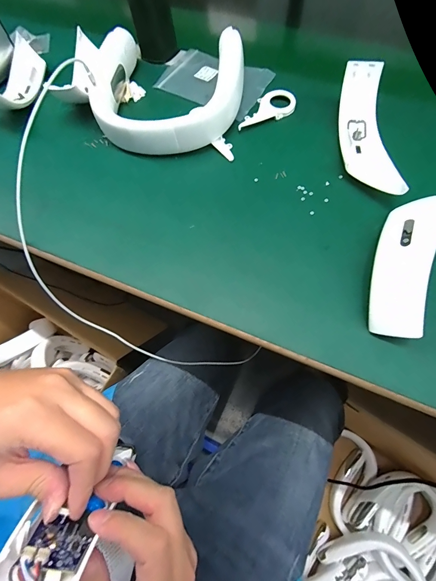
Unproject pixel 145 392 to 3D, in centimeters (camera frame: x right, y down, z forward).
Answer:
(-10.7, 15.1, 44.7)

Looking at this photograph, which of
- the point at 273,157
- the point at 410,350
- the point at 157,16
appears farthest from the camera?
the point at 157,16

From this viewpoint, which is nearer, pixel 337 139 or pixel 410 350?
pixel 410 350

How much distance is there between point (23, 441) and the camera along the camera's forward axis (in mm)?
177

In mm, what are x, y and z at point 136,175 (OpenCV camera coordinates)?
(-107, -152, 402)

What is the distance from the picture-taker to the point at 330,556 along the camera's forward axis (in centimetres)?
75.8

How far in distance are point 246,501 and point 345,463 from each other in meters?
0.669

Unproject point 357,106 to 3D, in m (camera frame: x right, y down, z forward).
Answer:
(0.175, -0.232, 0.383)

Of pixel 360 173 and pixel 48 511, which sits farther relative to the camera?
pixel 360 173

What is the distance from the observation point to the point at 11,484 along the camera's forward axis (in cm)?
18.6

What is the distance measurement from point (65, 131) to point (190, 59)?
0.216m

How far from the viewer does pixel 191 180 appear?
1.290 ft

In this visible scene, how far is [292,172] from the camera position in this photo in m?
0.364

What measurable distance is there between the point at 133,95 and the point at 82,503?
48.0cm

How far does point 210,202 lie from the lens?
39.0 centimetres

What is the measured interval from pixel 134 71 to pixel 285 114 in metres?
0.243

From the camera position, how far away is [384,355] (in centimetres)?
27.9

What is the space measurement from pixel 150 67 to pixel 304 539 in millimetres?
693

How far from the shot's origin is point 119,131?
0.359 meters

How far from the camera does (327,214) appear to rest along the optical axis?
13.37 inches

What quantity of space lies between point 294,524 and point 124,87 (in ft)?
2.056

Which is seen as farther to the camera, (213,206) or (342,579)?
(342,579)

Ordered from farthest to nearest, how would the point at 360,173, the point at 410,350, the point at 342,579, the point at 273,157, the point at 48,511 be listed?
the point at 342,579, the point at 273,157, the point at 360,173, the point at 410,350, the point at 48,511
